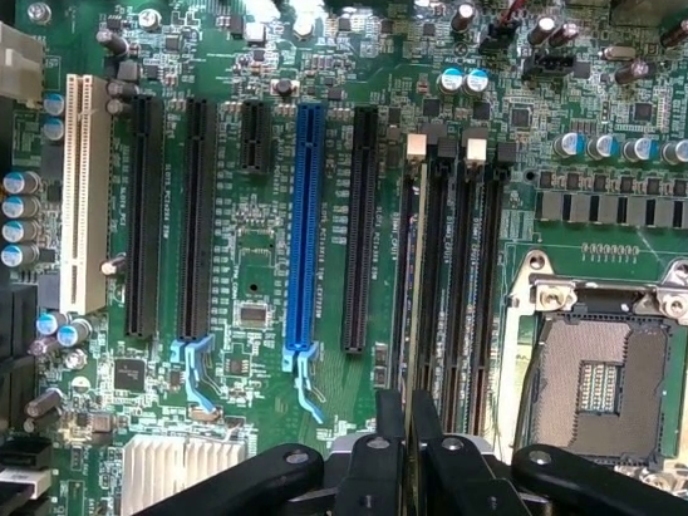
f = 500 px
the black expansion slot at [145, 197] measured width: 0.012 m
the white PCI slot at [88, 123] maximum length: 0.085 m
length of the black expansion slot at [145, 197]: 0.089 m
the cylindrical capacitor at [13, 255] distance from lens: 0.182 m
